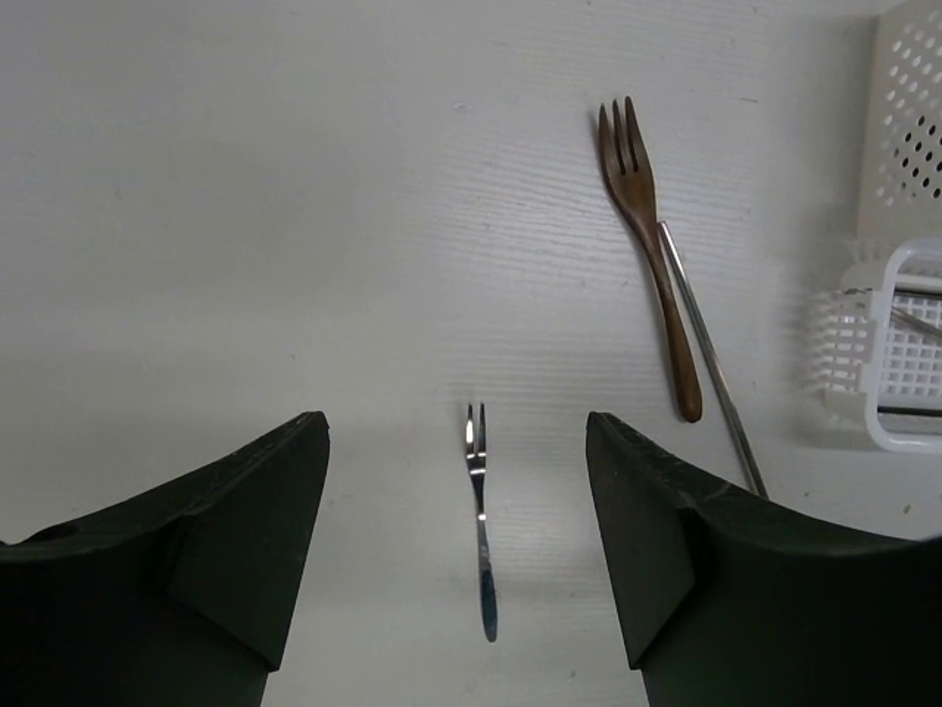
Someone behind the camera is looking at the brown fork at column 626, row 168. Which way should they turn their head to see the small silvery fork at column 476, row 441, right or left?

left

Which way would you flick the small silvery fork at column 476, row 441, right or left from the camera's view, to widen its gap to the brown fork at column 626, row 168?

left

